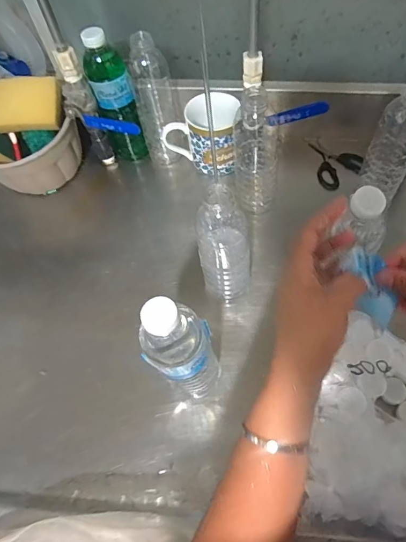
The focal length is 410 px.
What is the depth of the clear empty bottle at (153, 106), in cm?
62.1
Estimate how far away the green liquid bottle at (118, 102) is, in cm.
62.6
